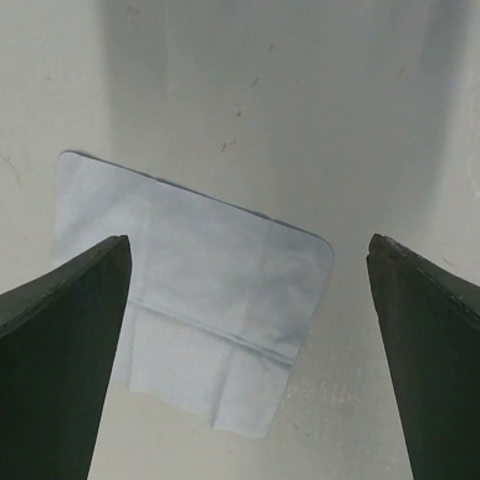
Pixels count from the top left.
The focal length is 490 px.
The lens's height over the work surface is 185 mm.
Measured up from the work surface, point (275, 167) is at 0 mm.
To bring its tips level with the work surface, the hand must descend 59 mm.
